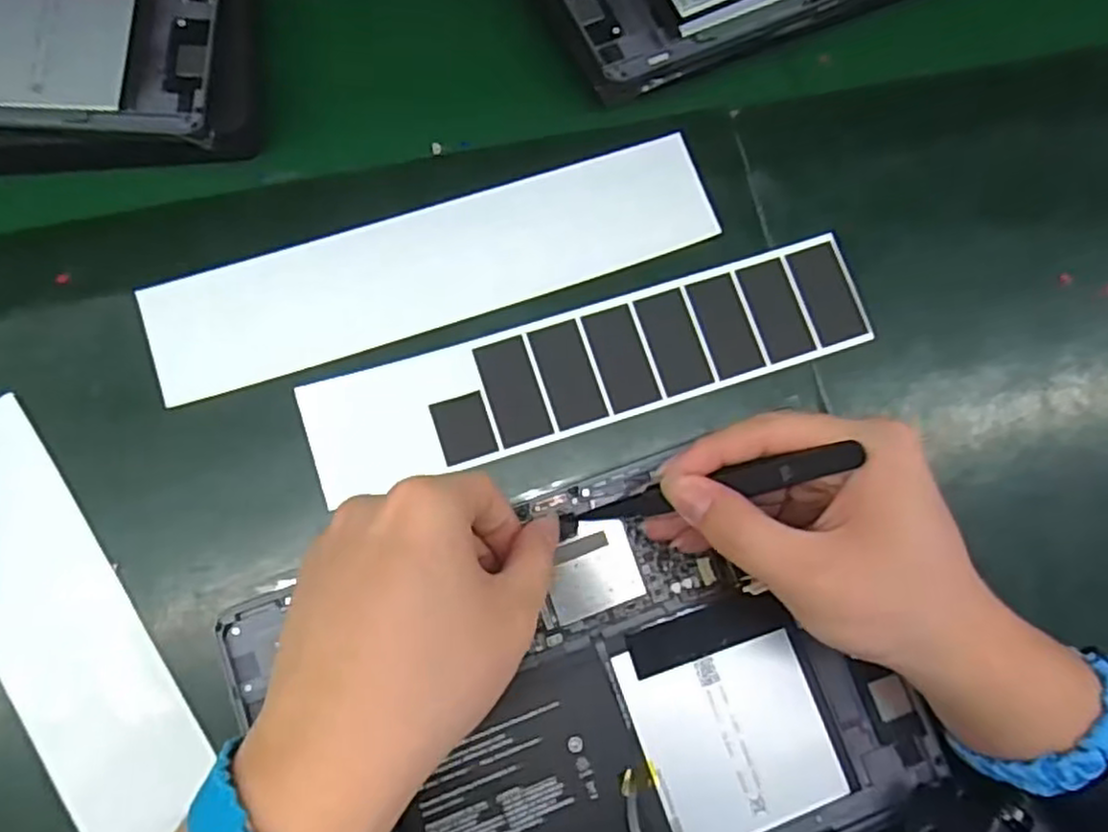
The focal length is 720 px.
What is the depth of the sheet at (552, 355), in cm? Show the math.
Edge pixels: (308, 449), (855, 289)
Actual size ≈ 26.9 cm
Size in pixels = sqrt((855 - 308)^2 + (449 - 289)^2) = 570 px
Depth = focal length * actual size / size in pixels = 720 * 26.9 / 570 = 34.0 cm
